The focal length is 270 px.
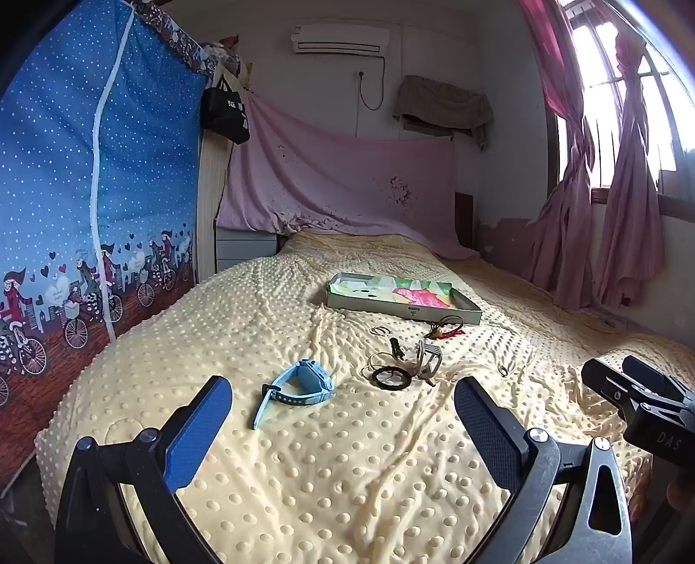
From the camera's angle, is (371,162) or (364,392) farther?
(371,162)

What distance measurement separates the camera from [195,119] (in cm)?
97.0

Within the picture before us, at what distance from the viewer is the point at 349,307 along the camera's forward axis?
0.556 m

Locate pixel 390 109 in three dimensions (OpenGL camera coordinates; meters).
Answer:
(0.380, 1.561, -1.730)

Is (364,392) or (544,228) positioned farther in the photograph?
(544,228)

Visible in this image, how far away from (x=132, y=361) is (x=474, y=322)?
2.063ft

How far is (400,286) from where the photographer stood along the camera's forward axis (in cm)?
77.5

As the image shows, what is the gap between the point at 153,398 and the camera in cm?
21.4

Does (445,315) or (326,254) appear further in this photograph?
(326,254)

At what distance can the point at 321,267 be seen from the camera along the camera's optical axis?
93.1cm

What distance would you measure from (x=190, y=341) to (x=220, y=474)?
0.214m

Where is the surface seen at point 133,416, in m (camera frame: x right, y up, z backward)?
(-0.206, -0.112, -0.185)

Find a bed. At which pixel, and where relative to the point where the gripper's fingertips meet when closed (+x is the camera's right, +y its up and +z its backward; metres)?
(348, 456), offset (0.005, -0.111, -0.094)

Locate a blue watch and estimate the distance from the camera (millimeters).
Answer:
(300, 388), 311 millimeters

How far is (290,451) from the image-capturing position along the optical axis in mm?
228

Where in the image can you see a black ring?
[393, 378]

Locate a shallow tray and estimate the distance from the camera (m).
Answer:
[404,310], 0.546 m

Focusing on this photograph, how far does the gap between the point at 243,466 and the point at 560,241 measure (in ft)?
4.740

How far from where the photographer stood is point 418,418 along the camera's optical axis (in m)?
0.272

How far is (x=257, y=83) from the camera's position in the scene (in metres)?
1.614

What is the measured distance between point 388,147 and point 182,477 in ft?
7.253
